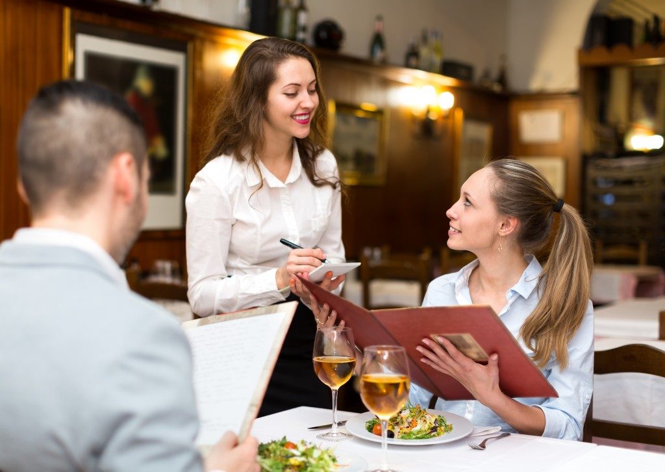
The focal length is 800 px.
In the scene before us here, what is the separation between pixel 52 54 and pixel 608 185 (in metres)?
6.49

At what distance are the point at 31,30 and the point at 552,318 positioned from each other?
351 centimetres

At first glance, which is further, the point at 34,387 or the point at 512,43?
the point at 512,43

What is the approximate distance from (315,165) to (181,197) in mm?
3007

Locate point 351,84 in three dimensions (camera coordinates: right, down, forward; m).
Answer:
(0.17, -1.31, 6.87)

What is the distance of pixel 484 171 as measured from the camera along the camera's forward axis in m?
2.17

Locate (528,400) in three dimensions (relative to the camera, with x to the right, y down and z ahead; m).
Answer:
(0.48, 0.40, 1.94)

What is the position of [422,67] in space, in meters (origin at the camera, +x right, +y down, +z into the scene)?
(0.87, -1.63, 7.73)

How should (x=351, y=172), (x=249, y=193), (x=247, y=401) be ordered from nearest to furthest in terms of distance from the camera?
1. (x=247, y=401)
2. (x=249, y=193)
3. (x=351, y=172)

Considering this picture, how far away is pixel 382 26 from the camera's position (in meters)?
7.34

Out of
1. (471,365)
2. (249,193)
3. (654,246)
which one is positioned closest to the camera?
(471,365)

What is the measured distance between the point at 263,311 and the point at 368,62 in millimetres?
5851

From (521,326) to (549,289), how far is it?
12 centimetres

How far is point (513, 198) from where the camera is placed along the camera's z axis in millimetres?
2143

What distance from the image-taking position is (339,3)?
273 inches

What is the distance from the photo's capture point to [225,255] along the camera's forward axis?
7.36ft

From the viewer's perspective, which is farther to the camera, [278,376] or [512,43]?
[512,43]

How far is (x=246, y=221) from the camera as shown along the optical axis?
2.25 metres

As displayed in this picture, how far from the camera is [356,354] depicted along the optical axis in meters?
2.01

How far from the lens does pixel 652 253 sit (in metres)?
8.75

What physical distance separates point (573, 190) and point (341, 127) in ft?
11.7

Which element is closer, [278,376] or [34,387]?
[34,387]

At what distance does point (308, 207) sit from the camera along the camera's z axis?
2418mm
